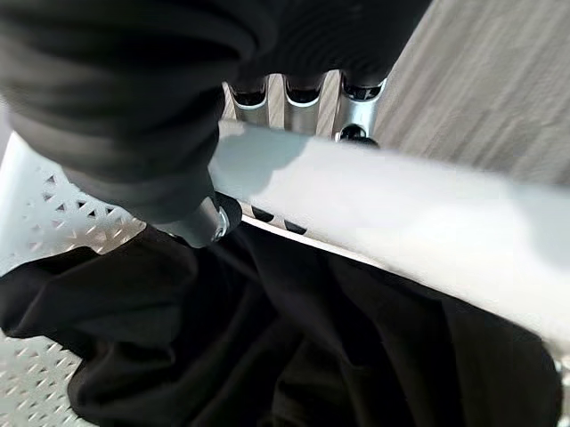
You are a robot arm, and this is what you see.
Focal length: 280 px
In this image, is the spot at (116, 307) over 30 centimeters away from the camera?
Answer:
No
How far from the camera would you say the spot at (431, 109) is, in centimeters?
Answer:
~64.9 centimeters
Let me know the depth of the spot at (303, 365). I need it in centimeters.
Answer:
~14.9 centimeters
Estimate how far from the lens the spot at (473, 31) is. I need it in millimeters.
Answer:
~600 millimeters
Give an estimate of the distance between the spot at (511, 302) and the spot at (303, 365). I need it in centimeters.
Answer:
~10.9 centimeters
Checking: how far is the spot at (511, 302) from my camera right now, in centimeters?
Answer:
~6.4 centimeters
